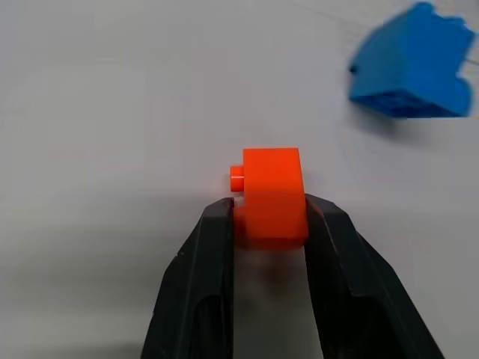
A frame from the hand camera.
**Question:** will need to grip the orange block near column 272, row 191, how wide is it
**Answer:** approximately 1.8cm

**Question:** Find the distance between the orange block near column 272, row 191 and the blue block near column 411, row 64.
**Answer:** approximately 6.7cm

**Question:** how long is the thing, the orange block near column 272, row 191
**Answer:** approximately 3.2cm

